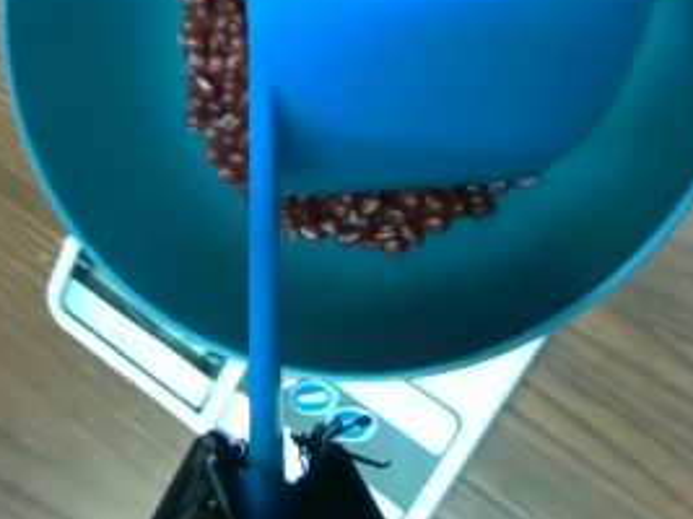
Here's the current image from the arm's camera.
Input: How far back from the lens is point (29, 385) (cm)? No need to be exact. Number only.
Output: 33
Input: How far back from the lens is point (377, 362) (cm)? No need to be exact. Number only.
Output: 18
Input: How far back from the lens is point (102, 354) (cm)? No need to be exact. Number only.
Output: 30
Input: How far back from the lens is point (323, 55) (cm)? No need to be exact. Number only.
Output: 9
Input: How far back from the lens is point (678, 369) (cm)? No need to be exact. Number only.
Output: 26
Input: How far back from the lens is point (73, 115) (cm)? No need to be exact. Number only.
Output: 21
